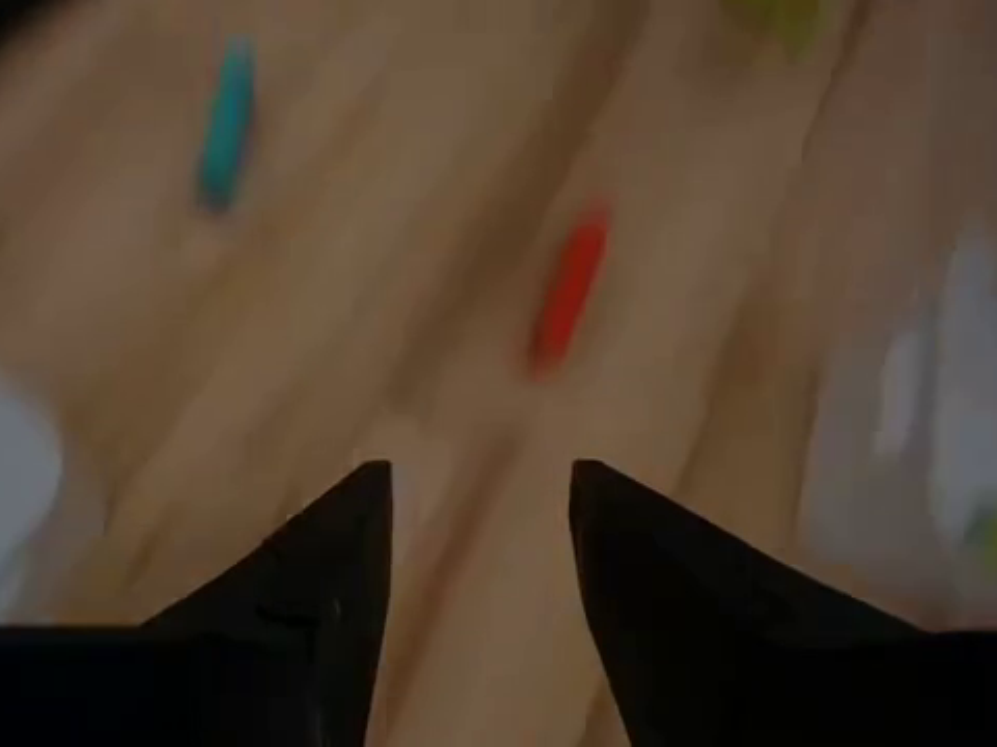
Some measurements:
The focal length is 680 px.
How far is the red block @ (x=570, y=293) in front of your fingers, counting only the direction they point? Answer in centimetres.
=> 21.6 cm.
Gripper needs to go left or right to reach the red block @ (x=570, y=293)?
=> Right.
